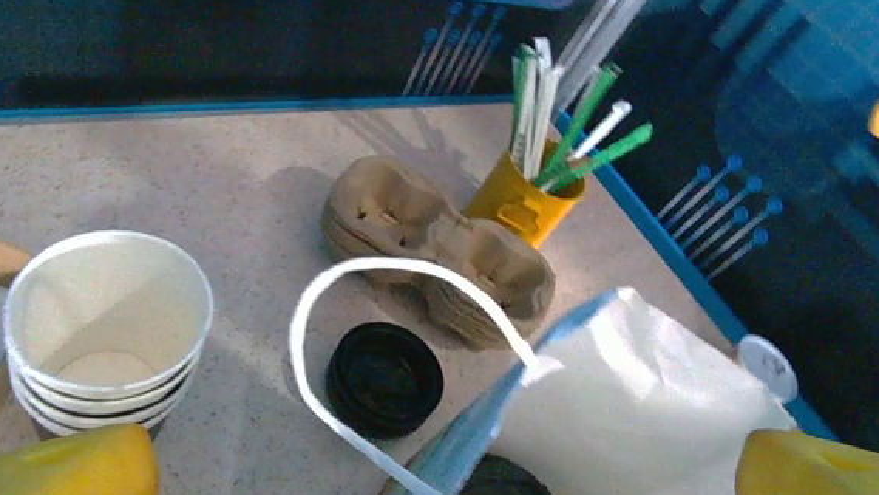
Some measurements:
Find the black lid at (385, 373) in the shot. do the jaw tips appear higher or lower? Lower
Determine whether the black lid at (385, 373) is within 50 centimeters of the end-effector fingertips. Yes
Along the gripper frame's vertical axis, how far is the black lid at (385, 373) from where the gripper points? 24.1 centimeters down
